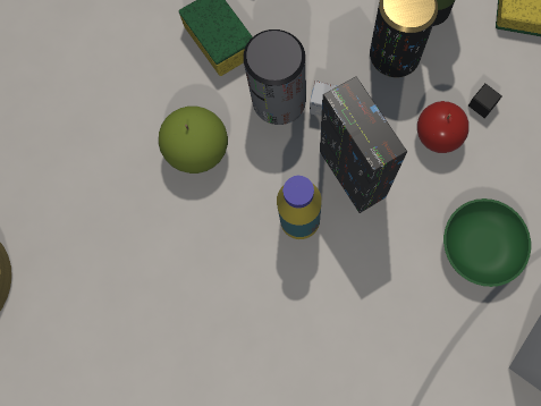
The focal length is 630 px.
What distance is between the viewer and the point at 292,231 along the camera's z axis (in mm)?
709

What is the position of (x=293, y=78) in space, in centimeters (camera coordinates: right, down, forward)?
(2.4, -13.1, 66.6)

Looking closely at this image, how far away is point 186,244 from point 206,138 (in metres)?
0.13

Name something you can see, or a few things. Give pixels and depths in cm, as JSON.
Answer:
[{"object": "block", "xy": [484, 100], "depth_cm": 74.5}, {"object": "bottle", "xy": [299, 208], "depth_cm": 62.9}, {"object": "bowl", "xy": [487, 242], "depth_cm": 72.6}]

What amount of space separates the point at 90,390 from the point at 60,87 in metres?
0.36

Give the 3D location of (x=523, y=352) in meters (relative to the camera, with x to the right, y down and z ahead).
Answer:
(0.279, 0.166, 0.676)

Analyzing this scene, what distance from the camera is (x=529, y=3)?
77.1 centimetres

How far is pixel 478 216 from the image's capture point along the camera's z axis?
73.1cm

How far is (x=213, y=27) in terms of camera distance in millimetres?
774

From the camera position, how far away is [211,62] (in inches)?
31.17

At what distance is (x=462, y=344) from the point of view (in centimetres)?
70.3

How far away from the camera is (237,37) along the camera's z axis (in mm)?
769

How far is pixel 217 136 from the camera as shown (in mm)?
718
